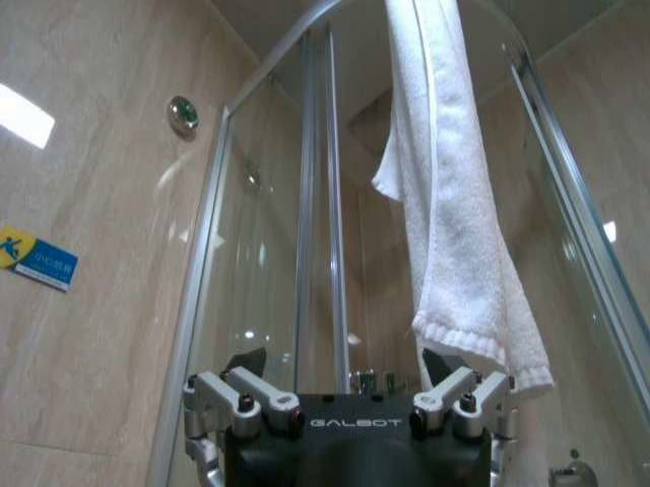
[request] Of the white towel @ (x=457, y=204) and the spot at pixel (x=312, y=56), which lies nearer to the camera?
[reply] The white towel @ (x=457, y=204).
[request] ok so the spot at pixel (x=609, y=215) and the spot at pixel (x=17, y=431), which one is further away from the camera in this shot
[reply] The spot at pixel (x=609, y=215).
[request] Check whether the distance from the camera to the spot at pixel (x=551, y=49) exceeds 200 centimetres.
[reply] No.
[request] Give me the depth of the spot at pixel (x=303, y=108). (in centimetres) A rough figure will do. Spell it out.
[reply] Eighty-one centimetres.
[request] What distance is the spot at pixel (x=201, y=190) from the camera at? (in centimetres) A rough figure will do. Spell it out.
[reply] Ninety-eight centimetres.
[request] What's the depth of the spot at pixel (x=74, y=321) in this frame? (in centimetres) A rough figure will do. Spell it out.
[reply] Sixty-five centimetres.
